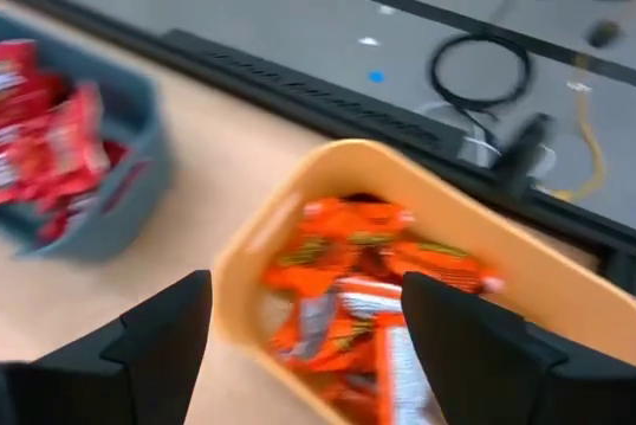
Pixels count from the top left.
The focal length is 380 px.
Input: What is the full left/right, up/down, forward/back move of the jaws toward the yellow bin at column 556, row 294? No need to be exact.
Output: About 15 cm to the right, 6 cm down and 9 cm forward.
Input: remaining TCP advance to the teal bin at column 101, row 234? No need to be exact.
Output: 14 cm ahead.
Input: For alignment with the teal bin at column 101, row 234, what lateral step should the arm take? No need to be exact.
Output: Close to 13 cm to the left.
